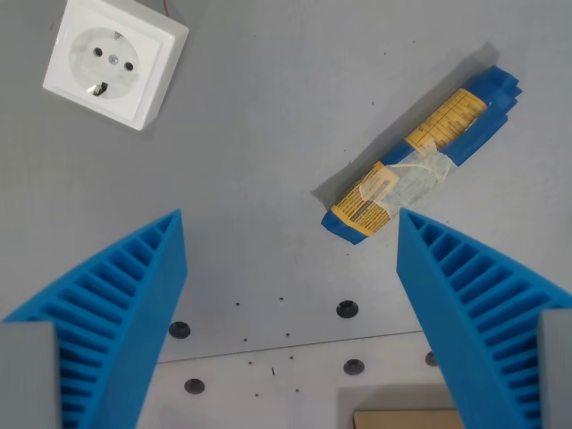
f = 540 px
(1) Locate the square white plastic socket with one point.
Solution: (115, 59)
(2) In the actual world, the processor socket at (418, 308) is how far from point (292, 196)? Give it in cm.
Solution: No processor socket in this image.
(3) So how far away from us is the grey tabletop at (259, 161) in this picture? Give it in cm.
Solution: 39.1
